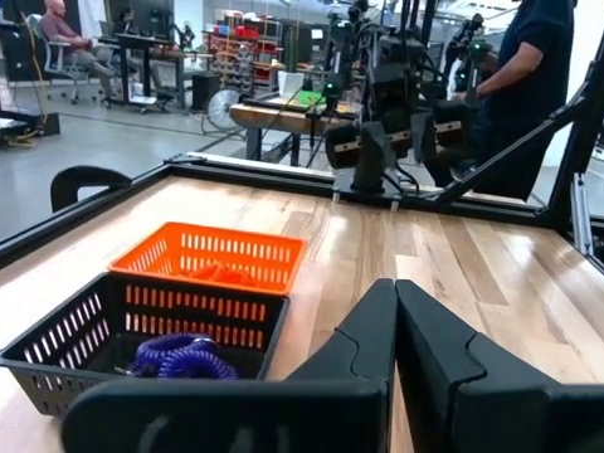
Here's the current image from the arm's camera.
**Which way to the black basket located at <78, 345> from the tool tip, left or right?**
It's left for the black basket located at <78, 345>.

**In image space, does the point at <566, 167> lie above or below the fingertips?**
The point at <566, 167> appears above the fingertips in the photo.

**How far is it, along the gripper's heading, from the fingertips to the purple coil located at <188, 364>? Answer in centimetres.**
Close to 14 centimetres.

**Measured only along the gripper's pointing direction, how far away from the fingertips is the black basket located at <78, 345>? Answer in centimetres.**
16 centimetres along the approach axis.

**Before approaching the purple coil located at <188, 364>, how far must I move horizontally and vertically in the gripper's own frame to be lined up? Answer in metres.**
The alignment correction needed for the purple coil located at <188, 364> in the gripper's frame is 0.13 metres left and 0.13 metres down.

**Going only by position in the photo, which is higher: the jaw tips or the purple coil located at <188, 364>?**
The jaw tips are higher in the photo.

